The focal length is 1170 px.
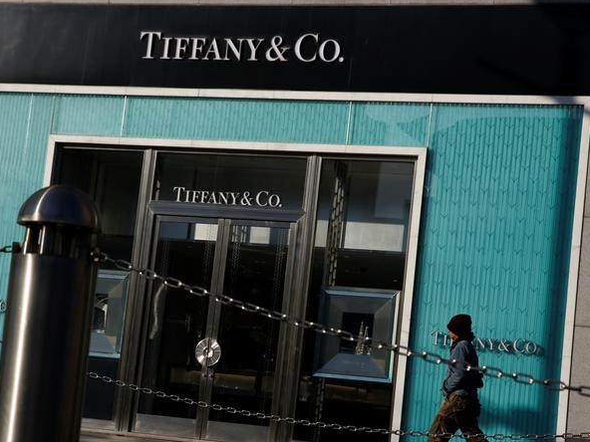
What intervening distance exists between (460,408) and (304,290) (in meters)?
2.55

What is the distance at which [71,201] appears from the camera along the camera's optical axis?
476cm

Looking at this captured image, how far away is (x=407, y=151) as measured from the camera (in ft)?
40.9

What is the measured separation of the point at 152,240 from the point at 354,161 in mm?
2445

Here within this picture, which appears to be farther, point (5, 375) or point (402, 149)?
point (402, 149)

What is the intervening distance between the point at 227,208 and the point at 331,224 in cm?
120

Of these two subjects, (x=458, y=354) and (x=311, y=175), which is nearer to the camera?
(x=458, y=354)

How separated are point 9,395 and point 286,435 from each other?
317 inches

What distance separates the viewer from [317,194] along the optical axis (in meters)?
12.7

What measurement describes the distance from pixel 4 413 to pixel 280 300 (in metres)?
8.18

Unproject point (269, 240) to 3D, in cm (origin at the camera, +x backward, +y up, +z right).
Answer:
(-1288, -21, -28)

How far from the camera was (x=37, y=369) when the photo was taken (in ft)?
15.1

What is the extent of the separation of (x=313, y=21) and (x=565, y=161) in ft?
10.4

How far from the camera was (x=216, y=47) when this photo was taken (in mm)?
13233

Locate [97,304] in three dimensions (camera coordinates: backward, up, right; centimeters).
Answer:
(-1328, -94, -224)

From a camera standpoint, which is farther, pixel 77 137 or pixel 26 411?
pixel 77 137

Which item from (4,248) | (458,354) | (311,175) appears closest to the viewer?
(4,248)

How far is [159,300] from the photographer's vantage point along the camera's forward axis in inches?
515

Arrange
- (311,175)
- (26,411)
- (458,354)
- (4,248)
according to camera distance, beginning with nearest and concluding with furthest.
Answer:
(26,411) → (4,248) → (458,354) → (311,175)

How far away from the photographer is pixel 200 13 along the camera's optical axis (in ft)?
44.0

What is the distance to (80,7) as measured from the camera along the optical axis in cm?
1373

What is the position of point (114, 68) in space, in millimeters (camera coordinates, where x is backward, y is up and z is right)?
(-13489, 1758, -2079)

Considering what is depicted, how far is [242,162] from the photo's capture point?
13.1 m
